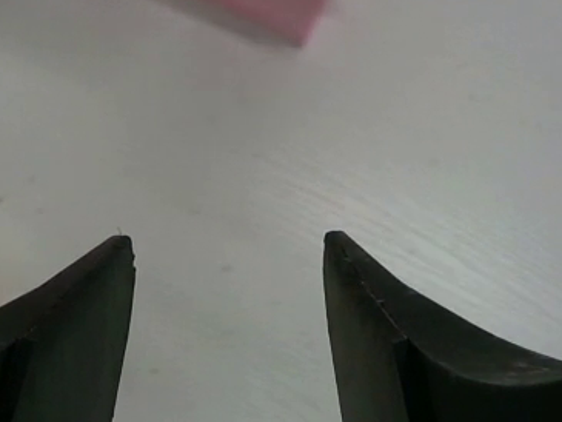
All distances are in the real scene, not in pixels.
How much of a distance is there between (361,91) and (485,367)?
0.288 meters

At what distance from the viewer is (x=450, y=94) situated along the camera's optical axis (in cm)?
35.1

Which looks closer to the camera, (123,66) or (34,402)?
(34,402)

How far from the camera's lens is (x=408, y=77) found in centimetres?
35.0

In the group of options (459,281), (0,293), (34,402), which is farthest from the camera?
(459,281)

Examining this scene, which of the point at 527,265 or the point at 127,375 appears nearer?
the point at 127,375

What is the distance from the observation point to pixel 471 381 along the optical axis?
0.059 m

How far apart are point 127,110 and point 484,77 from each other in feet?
0.675

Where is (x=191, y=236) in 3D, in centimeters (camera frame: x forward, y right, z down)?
(32.8, -4.8, 1.3)

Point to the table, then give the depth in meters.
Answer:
(493,103), 0.352 meters

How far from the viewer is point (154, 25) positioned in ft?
1.116

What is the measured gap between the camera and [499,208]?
345 millimetres

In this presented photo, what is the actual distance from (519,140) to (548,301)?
9.0 cm

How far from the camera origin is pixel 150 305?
322mm

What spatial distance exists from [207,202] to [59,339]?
242 millimetres

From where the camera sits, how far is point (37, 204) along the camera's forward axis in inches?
12.70

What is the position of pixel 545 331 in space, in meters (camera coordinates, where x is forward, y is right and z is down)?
(0.339, 0.142, 0.065)

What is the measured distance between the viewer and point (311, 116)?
1.121 ft
